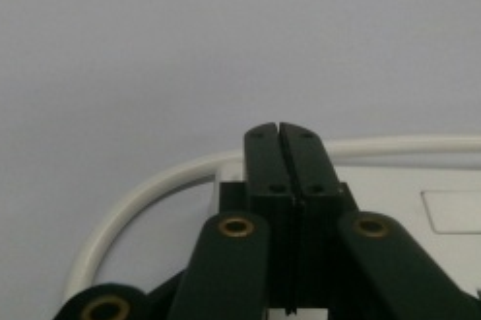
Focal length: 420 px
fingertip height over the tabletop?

I'd estimate 3.8 cm.

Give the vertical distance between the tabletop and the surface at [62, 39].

Its height is 0.0 cm.

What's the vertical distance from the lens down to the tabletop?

The camera is at 13.2 cm.

